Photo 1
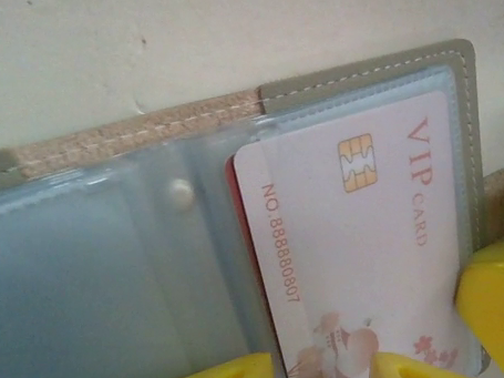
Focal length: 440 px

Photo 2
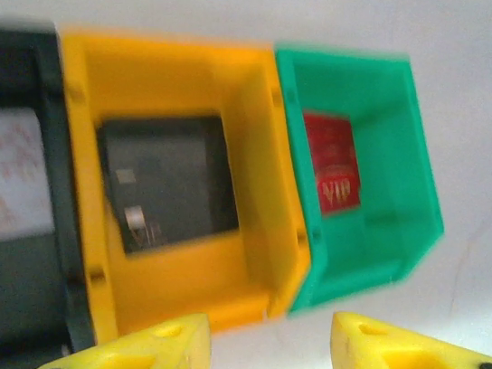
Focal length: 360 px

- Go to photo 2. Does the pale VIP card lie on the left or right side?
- left
